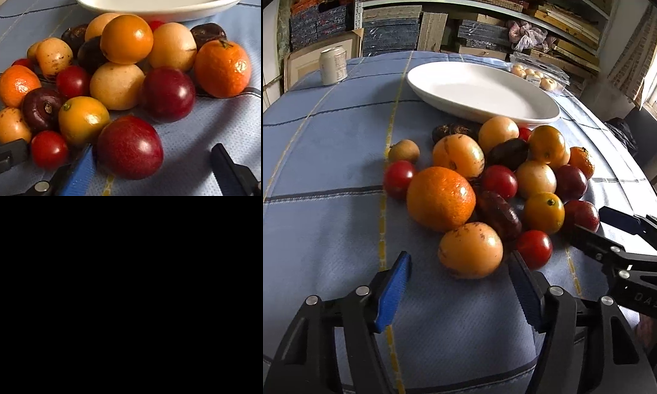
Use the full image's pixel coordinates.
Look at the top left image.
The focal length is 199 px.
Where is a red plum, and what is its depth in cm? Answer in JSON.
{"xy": [130, 146], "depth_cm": 10.8}
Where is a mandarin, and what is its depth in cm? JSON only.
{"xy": [222, 69], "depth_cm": 13.4}
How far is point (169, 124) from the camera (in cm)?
14.8
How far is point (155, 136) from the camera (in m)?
0.117
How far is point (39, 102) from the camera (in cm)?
14.0
